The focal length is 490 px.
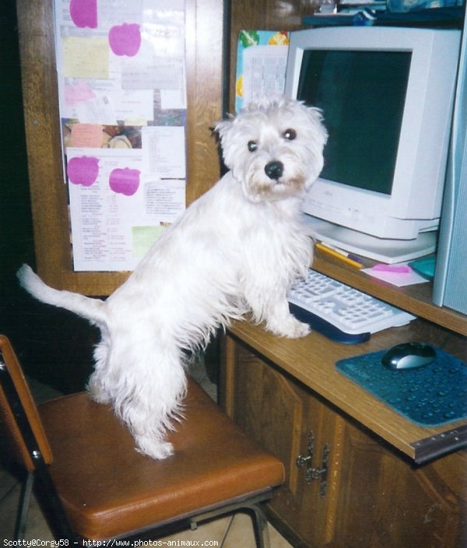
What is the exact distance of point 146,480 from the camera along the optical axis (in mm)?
1233

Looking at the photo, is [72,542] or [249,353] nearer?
[72,542]

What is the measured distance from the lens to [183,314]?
54.3 inches

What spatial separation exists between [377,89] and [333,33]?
0.73ft

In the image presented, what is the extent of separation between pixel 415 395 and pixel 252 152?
2.51 feet

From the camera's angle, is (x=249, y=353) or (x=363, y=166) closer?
(x=363, y=166)

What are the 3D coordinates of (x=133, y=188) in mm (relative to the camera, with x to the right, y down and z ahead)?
(-360, -307, 1752)

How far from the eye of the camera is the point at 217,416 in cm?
150

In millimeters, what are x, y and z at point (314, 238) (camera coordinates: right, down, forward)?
(250, -109, 1496)

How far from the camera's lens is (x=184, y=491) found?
3.95ft

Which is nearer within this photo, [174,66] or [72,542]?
[72,542]

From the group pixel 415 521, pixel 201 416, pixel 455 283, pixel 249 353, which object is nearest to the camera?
pixel 455 283

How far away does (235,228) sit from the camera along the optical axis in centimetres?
139

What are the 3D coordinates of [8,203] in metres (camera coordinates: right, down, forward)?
(-1.12, -0.35, 2.42)

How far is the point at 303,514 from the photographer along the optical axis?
1.69m

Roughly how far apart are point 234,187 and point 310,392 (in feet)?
2.22

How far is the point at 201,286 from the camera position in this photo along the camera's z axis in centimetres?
139

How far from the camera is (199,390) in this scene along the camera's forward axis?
1.64 meters

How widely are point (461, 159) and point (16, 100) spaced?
2.03 meters

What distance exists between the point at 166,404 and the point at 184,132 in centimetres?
92

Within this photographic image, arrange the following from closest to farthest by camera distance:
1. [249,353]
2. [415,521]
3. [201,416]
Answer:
[415,521] < [201,416] < [249,353]

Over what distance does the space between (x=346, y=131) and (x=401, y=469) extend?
0.97 m

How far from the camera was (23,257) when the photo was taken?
8.31 feet
